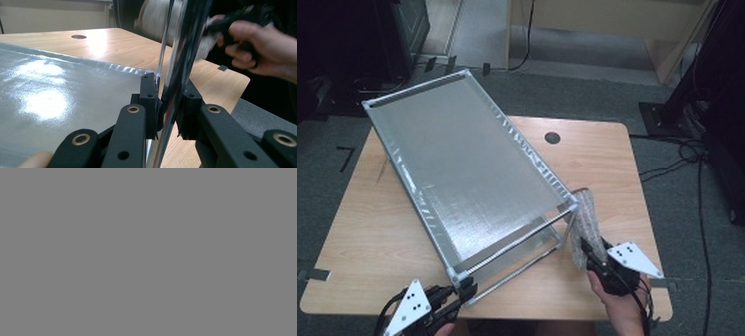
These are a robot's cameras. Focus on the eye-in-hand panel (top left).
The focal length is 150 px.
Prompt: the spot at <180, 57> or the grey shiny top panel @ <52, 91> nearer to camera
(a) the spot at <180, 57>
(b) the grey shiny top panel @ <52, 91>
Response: a

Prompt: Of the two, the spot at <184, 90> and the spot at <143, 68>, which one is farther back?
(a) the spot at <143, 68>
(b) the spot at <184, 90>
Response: a

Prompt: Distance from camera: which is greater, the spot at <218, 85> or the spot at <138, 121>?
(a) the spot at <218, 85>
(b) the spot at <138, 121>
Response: a

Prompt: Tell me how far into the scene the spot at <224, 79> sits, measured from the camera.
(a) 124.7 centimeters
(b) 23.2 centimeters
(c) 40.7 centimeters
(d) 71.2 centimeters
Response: c

